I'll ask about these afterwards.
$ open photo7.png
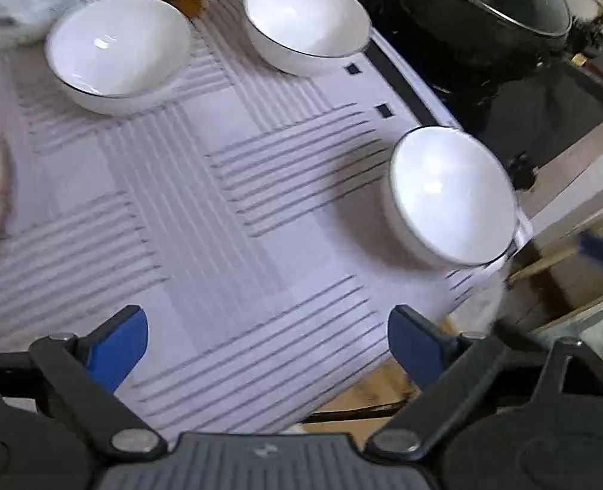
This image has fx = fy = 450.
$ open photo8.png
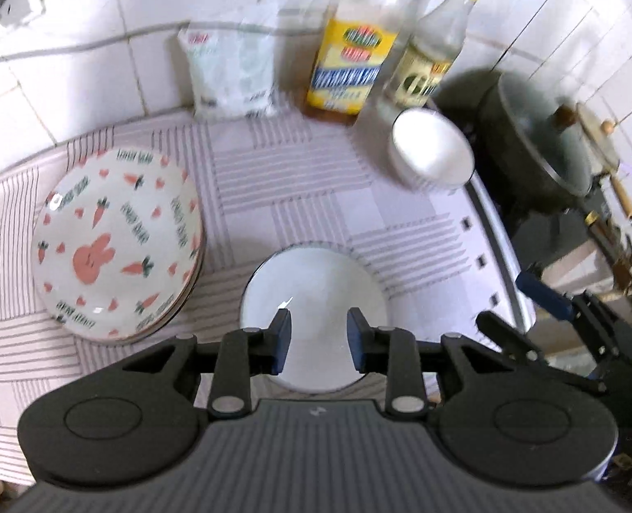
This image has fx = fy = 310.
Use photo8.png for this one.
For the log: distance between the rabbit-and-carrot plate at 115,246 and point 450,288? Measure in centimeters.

The 3D distance between the rabbit-and-carrot plate at 115,246 and point 450,288 comes to 38.6 cm.

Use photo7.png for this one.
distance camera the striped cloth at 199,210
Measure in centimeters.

Along the camera's viewing axis, the striped cloth at 199,210 is 33.6 cm out.

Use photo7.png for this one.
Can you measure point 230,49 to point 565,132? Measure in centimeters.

Measured in 3D, the distance from point 230,49 to point 565,132 is 57.8 cm.

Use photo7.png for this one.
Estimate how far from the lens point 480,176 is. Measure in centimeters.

The estimated depth of point 480,176 from the camera is 36.3 cm.

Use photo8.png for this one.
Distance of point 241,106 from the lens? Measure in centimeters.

Point 241,106 appears at a camera distance of 32.5 cm.

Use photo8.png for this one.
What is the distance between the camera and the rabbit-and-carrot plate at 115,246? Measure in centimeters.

The rabbit-and-carrot plate at 115,246 appears at a camera distance of 26.5 cm.

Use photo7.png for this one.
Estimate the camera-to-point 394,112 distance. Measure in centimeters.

The camera sees point 394,112 at a depth of 42.4 cm.

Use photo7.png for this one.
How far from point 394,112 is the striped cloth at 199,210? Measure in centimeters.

The distance of the striped cloth at 199,210 from point 394,112 is about 21.9 cm.

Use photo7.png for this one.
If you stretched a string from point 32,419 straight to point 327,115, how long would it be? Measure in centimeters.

Going straight from point 32,419 to point 327,115 covers 37.8 cm.

